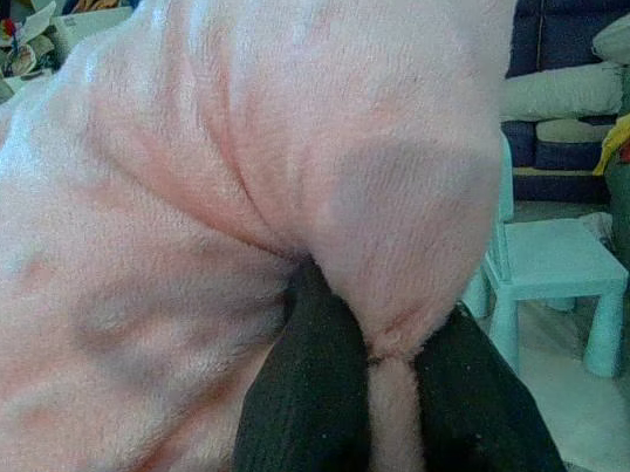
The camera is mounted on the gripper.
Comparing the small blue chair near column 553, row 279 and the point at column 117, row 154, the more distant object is the small blue chair near column 553, row 279.
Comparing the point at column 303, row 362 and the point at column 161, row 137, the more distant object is the point at column 161, row 137.
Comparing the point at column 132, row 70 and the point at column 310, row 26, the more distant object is the point at column 132, row 70.
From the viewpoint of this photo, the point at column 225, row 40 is 3.8 in away.
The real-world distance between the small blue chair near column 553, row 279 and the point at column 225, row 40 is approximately 41.2 in.
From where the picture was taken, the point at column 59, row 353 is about 3.5 in away.
